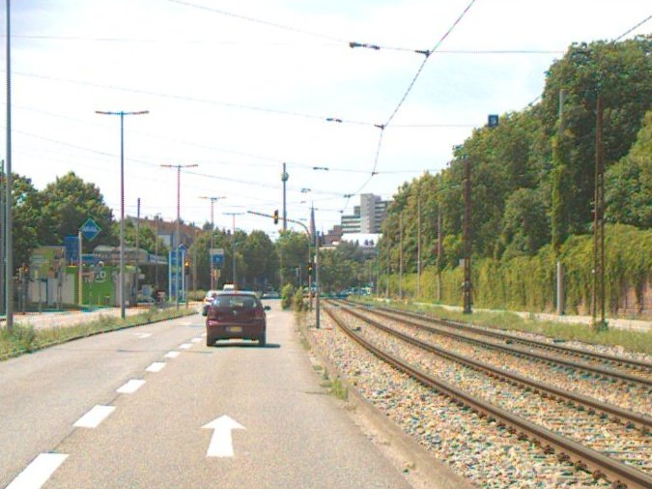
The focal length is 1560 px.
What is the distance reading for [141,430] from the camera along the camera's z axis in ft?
55.2

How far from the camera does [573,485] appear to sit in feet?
37.3

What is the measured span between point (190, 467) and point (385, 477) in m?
1.70

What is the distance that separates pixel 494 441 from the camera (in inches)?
585

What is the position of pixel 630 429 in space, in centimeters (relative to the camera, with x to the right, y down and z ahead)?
(327, 191, 1697)

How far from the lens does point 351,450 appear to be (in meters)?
14.8

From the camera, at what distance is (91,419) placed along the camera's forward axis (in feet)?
58.8

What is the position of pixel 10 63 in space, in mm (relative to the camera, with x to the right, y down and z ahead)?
(-8118, -4434, 39826)

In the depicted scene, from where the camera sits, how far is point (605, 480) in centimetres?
1154

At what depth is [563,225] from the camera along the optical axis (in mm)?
76175

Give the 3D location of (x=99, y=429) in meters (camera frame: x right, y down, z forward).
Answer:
(-2.46, 1.91, 16.76)

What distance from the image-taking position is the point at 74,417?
17.9m

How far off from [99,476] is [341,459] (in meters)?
2.57

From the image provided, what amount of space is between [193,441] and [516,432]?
3.22 meters

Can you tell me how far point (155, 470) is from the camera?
42.2 ft
